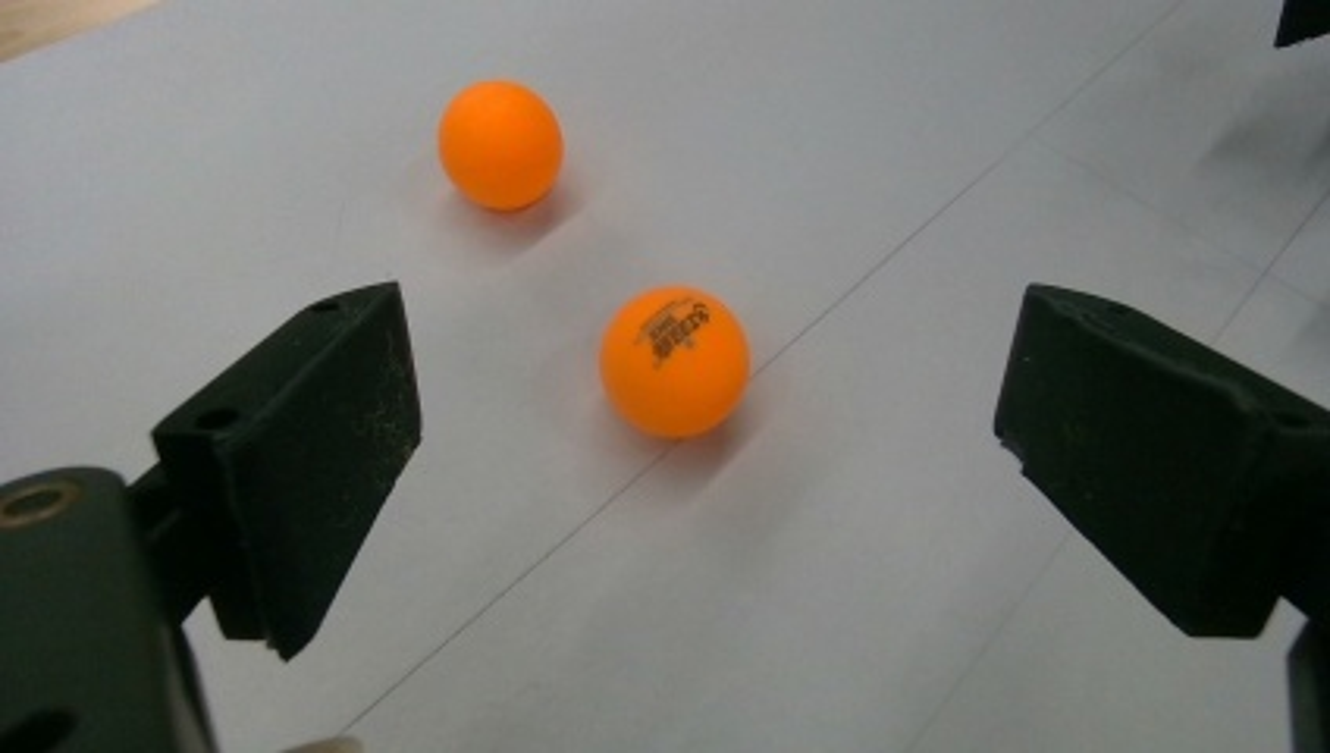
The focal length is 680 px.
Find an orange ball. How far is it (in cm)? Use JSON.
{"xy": [500, 136], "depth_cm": 20.8}
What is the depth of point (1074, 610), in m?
0.172
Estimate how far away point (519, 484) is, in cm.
18.5
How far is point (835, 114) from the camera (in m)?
0.267
